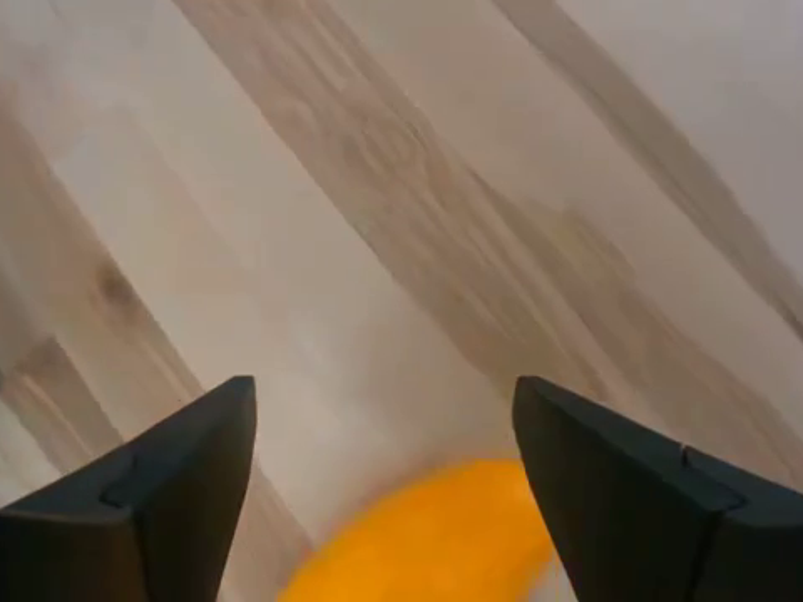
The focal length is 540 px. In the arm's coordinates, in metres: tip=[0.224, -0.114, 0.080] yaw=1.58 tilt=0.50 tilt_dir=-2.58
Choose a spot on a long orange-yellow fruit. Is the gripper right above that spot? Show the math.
Long orange-yellow fruit: at (450, 534)
Going straight down, the gripper lands at: (442, 375)
Offset right in the picture ≈ 0.006 m
Offset up in the picture ≈ -0.043 m
Picture right, in the arm's axes = (cos(yaw), sin(yaw)) = (cos(1.58), sin(1.58)) = (-0.009, 1.000)
Picture up, in the arm's axes = (-sin(yaw), cos(yaw)) = (-1.000, -0.009)
Move = offset right × picture right + offset up × picture up = 0.006 × (-0.009, 1.000) + (-0.043) × (-1.000, -0.009) = (0.043, 0.006) m
Target = tip + move = (0.224, -0.114) + (0.043, 0.006) = (0.267, -0.108) m
Distance to move = √(0.043² + 0.006²) = 0.043 m
Lined up (within 0.02 m)? 0.043 ≥ 0.02, so no
